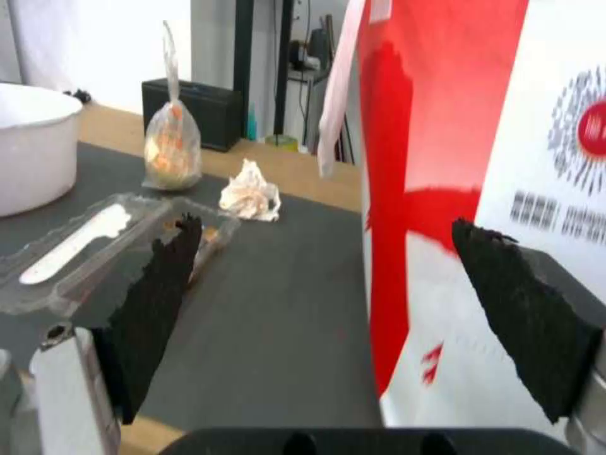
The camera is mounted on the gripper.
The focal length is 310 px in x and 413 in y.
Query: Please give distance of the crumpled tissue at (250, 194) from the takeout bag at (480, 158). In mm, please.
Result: 371 mm
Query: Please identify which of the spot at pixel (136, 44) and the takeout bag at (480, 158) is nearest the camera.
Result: The takeout bag at (480, 158)
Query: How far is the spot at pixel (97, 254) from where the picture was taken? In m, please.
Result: 0.354 m
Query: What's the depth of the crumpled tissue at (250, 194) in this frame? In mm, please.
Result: 489 mm
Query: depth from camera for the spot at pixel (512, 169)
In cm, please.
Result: 15.6 cm
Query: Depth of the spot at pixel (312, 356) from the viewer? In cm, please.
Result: 30.2 cm
